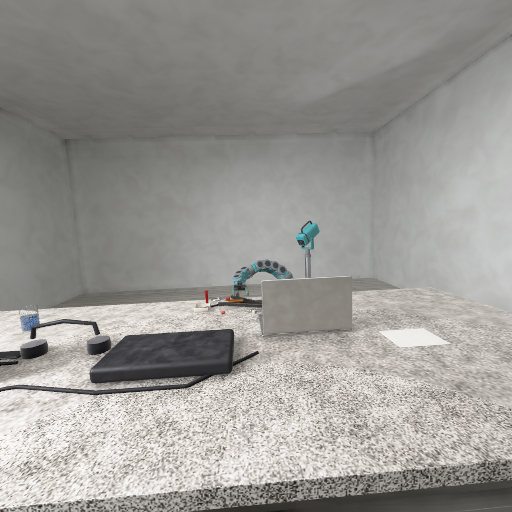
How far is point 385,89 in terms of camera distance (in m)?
3.796

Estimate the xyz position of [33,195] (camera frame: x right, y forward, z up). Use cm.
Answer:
(-373.8, 437.7, 101.7)

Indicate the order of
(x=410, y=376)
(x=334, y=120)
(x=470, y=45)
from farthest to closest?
(x=334, y=120) > (x=470, y=45) > (x=410, y=376)

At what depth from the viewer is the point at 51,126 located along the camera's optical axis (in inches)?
181.01

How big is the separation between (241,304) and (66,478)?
3.936 feet

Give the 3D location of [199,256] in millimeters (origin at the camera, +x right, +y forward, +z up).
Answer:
(-1227, 5657, -11)

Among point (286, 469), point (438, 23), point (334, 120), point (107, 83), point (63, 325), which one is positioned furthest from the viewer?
point (334, 120)

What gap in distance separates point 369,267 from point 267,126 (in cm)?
372.8

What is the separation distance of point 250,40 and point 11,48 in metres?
2.429

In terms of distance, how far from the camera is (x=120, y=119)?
443.1 cm

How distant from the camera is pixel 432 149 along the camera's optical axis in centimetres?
394.2

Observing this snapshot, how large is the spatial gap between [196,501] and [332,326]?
876 mm

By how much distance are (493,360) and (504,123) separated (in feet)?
10.628

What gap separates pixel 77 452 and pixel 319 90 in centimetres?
443.3

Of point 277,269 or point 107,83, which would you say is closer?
point 277,269

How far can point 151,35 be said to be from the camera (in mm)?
2550

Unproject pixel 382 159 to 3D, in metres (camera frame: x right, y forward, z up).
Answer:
(2.583, 5.319, 1.970)

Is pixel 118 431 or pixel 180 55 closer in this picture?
pixel 118 431

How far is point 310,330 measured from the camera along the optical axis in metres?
1.238

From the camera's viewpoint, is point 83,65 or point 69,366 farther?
point 83,65

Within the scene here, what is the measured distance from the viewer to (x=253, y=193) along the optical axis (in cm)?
557.0

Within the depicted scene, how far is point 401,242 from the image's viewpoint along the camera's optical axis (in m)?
4.819

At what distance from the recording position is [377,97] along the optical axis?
4.032m
